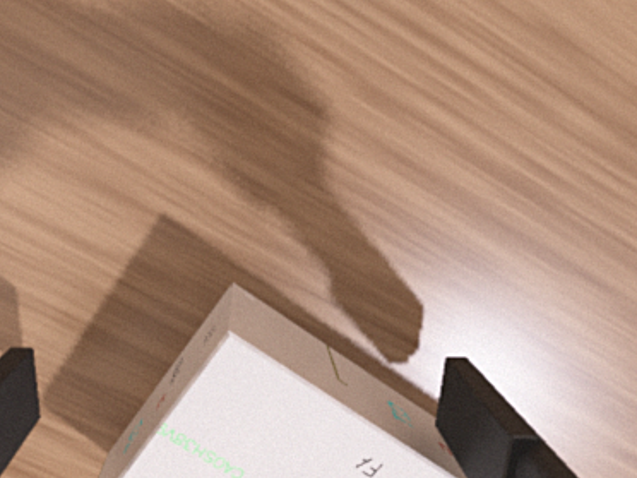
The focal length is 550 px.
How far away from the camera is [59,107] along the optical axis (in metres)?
0.139

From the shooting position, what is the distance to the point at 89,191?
0.145 meters

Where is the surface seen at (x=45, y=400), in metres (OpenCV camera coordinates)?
(-0.083, 0.049, 0.156)

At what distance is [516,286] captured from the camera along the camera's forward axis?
0.166 m

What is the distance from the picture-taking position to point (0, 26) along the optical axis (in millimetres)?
134

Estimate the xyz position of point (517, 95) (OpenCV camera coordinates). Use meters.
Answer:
(0.050, -0.036, 0.154)

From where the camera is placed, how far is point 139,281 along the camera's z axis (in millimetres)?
152

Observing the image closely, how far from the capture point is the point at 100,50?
0.452 feet

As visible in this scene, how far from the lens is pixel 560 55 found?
0.501ft

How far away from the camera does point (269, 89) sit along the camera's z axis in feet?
0.476

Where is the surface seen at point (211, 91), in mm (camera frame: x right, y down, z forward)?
(-28, -37, 143)

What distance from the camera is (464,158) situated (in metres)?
0.156
